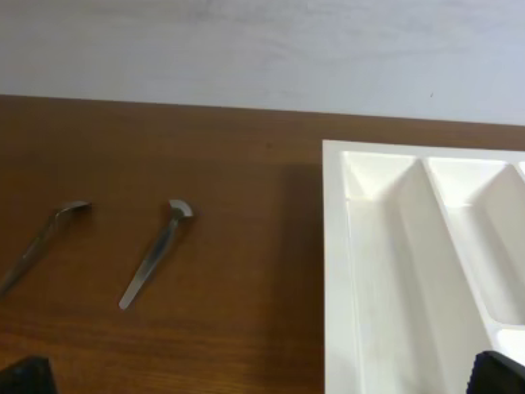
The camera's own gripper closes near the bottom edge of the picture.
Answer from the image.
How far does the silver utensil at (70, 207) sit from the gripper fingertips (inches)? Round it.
About 15 inches
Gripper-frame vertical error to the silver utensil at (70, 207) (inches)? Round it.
Down: 4 inches
